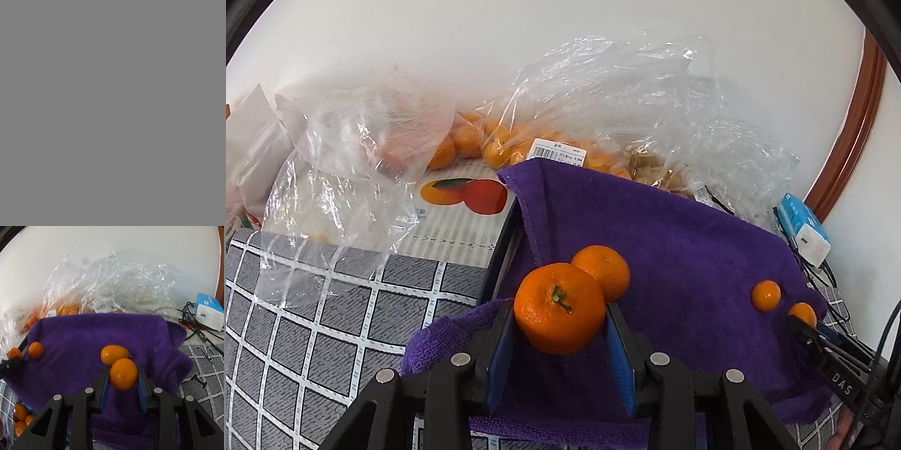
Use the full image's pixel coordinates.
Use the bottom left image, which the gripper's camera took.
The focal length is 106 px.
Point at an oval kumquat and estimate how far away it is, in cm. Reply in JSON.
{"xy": [114, 354], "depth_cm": 14.8}
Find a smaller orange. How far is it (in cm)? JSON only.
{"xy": [123, 374], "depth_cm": 10.1}
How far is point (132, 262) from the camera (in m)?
0.257
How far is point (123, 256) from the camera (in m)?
0.244
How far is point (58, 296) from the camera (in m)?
0.276
